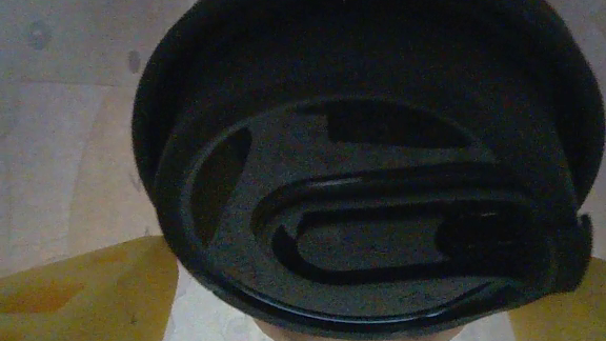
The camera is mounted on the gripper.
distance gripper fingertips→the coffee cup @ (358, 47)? Around 6 cm
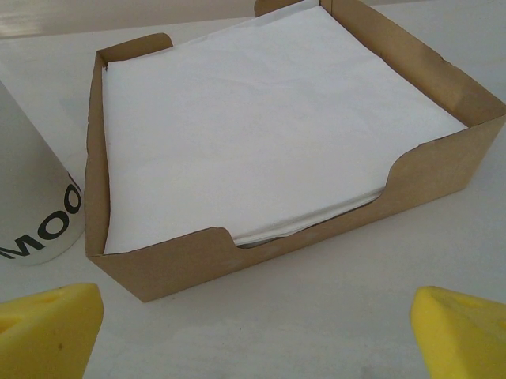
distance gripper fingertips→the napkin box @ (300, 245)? Around 8 cm
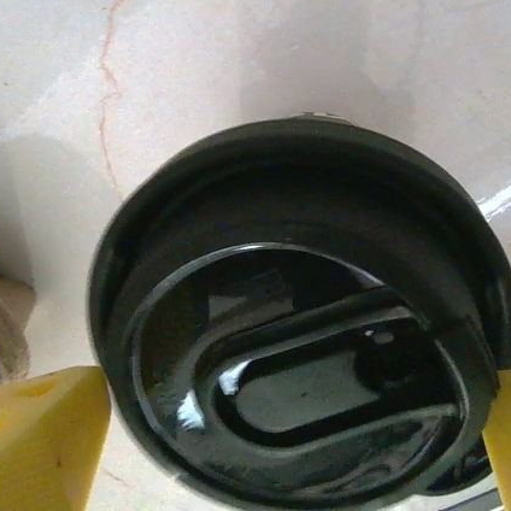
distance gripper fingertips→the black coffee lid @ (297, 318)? Around 2 cm
